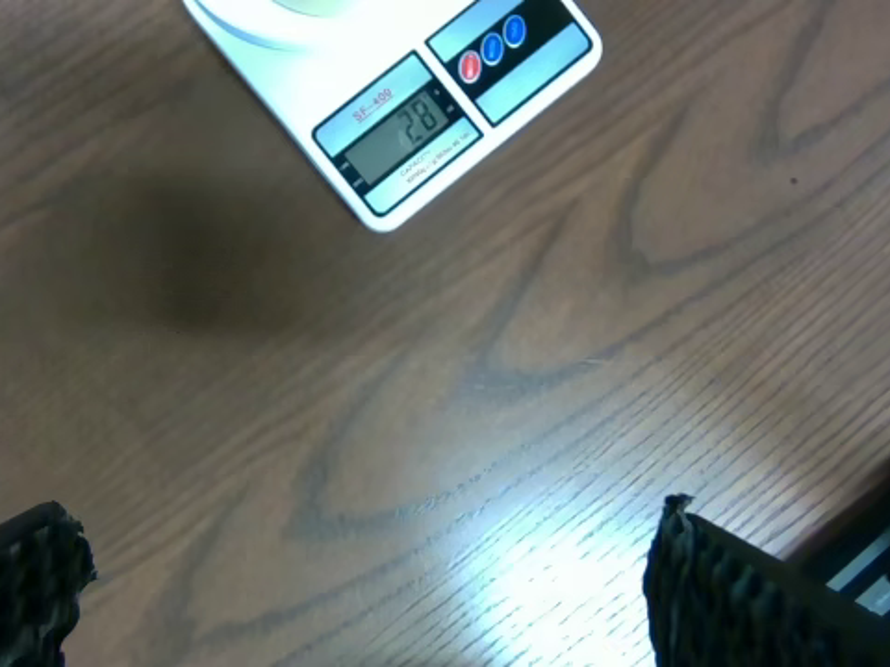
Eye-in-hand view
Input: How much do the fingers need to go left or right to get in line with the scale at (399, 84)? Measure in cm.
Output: 1.5 cm to the right
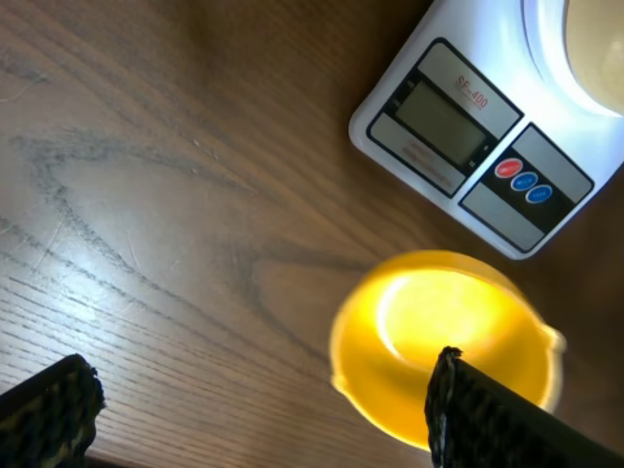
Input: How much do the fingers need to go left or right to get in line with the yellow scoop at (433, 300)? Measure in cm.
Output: 5.7 cm to the right
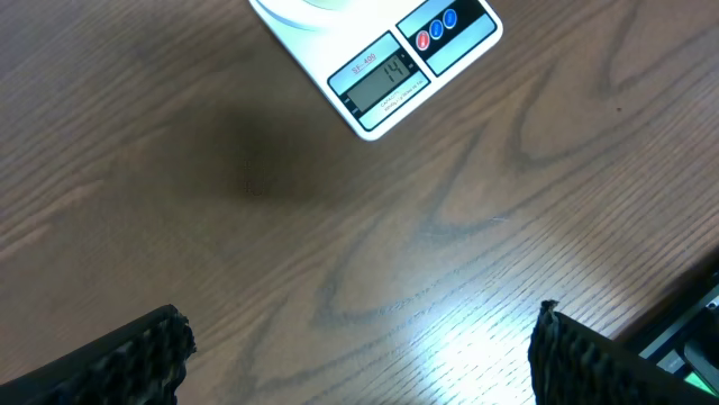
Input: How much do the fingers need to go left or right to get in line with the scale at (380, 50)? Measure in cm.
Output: 1.5 cm to the right
